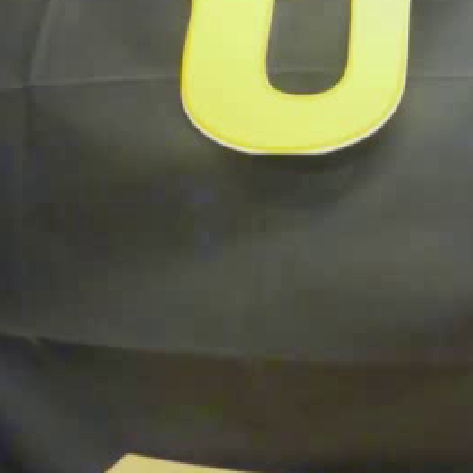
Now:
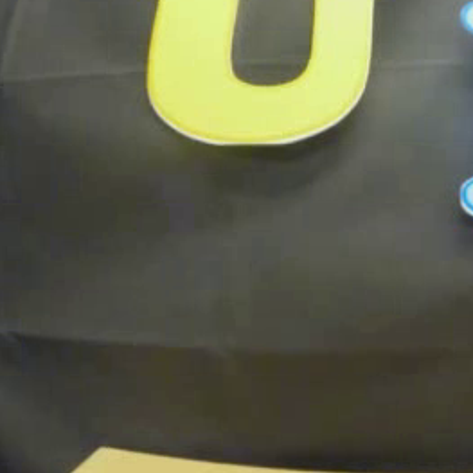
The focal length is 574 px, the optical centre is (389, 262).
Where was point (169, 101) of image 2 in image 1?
[204, 108]
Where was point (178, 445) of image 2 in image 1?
[206, 453]
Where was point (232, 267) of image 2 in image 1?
[266, 276]
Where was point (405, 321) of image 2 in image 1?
[439, 332]
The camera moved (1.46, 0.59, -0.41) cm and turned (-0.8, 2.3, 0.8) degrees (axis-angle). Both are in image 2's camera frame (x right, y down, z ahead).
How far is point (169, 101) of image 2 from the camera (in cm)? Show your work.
Match in image 1: (204, 108)
Lens distortion: too large to triangulate
Estimated depth ≈ 70.0 cm
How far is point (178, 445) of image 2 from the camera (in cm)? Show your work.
Match in image 1: (206, 453)
Lens distortion: too large to triangulate
Estimated depth ≈ 76.9 cm
